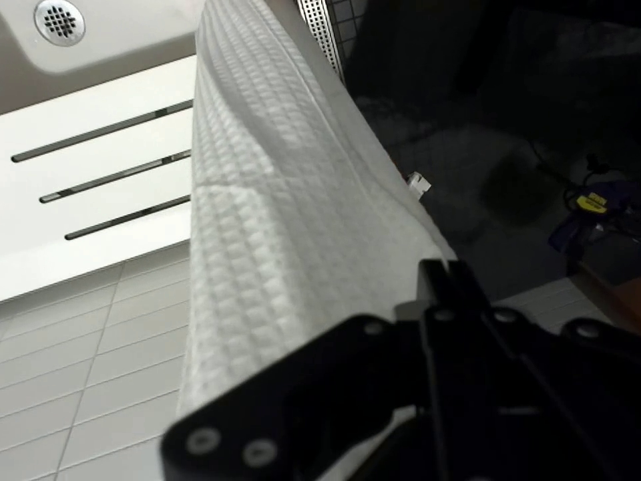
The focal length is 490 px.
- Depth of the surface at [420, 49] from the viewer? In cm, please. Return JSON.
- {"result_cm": 145.5}
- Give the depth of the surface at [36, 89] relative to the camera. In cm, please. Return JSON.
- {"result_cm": 139.4}
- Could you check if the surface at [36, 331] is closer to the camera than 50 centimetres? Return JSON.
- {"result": false}
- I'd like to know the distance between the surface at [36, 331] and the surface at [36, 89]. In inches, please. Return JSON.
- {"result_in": 27.8}
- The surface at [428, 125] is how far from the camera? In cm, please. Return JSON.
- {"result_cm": 158.7}
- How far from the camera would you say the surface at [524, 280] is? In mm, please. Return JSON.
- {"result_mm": 2020}
